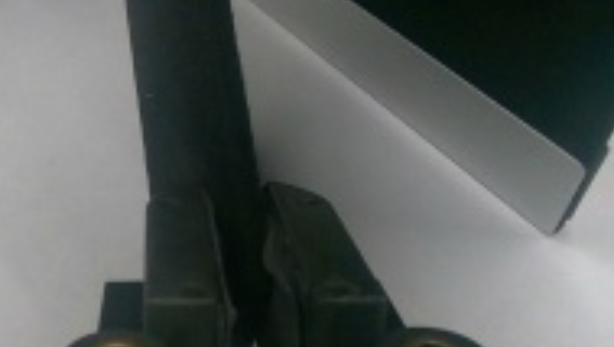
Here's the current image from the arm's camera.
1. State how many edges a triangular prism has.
A triangular prism has nine edges.
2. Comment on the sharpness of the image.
Soft and somewhat blurry
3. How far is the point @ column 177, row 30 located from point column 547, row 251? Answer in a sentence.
The segment joining the point @ column 177, row 30 and point column 547, row 251 has a length of 9.2 centimeters.
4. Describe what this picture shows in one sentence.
A dark gripper's jaws reach in from the bottom around a long dark strip, with a black object with a silver-grey edge at the upper right, all against a pale surface.
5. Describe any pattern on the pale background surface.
Plain, with no printed pattern
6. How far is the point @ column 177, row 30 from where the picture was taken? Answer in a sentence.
The camera sees the point @ column 177, row 30 at a depth of 9.4 centimeters.
